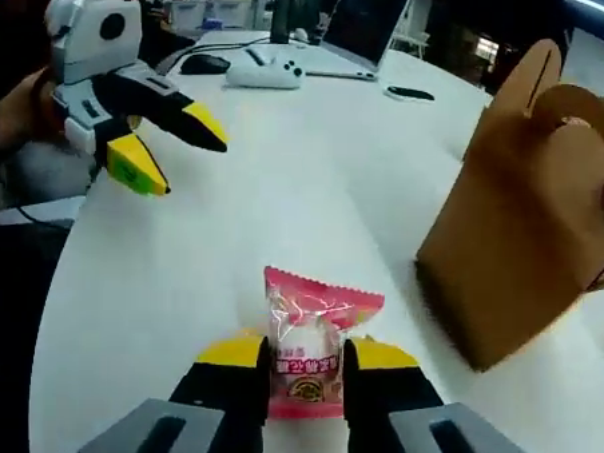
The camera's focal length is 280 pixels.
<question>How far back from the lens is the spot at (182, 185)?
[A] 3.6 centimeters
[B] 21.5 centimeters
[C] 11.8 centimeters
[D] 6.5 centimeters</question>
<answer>[B] 21.5 centimeters</answer>
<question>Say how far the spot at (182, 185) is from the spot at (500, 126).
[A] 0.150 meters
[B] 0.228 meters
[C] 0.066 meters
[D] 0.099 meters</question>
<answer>[B] 0.228 meters</answer>
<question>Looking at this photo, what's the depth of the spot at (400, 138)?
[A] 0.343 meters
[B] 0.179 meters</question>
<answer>[A] 0.343 meters</answer>
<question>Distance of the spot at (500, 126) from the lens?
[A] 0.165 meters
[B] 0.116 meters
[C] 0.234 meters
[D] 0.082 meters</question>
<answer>[B] 0.116 meters</answer>
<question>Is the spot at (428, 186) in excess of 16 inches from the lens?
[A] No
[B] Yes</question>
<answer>[A] No</answer>
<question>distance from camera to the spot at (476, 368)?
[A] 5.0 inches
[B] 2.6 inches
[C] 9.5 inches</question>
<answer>[A] 5.0 inches</answer>
